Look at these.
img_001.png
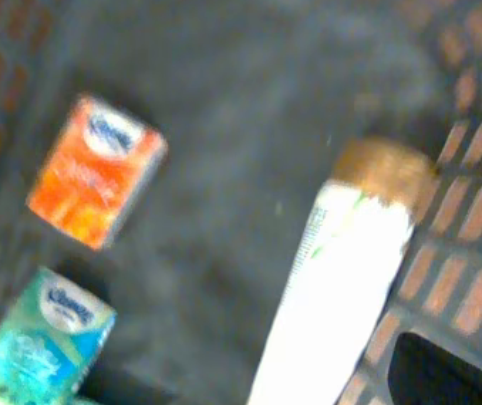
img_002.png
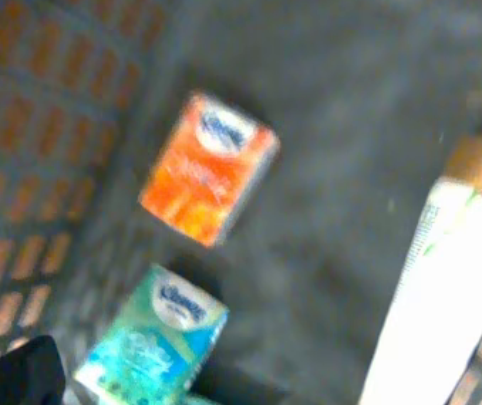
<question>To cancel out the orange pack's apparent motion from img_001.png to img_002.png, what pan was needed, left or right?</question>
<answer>right</answer>
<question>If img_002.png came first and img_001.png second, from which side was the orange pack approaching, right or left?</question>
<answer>right</answer>
